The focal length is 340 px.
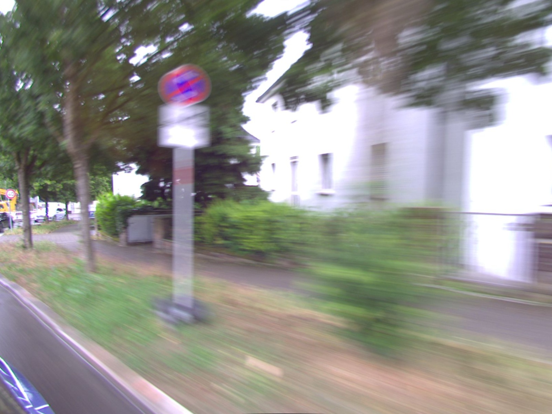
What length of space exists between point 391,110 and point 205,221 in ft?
26.8

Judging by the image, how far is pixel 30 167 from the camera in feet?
38.6

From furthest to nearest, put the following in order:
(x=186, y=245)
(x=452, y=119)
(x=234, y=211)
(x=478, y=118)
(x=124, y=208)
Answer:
(x=124, y=208)
(x=186, y=245)
(x=234, y=211)
(x=452, y=119)
(x=478, y=118)

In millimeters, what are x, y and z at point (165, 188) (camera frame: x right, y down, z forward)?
(-5254, -858, 16569)

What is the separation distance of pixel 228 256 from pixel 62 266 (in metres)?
3.81

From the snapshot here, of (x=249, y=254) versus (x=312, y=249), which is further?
(x=249, y=254)

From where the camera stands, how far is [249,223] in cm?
873

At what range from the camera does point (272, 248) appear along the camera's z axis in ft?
26.9

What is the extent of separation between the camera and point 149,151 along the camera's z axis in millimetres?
10933

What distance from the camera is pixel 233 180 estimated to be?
10.7 meters

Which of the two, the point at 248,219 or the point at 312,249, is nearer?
the point at 312,249

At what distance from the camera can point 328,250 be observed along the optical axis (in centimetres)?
738

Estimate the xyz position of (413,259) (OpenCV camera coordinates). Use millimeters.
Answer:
(2580, 959, 6383)

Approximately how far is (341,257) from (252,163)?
201 inches

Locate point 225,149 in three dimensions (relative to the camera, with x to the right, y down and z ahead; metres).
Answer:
(-1.50, -1.66, 10.39)

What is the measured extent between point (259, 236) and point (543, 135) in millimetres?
6279

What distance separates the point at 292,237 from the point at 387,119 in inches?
215

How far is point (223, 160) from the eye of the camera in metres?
10.8

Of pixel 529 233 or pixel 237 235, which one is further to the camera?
pixel 237 235

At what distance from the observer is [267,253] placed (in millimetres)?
8660

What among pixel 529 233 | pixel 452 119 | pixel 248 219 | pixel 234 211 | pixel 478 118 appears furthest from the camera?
pixel 234 211

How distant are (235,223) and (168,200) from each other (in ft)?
29.5

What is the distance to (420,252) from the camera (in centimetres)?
577
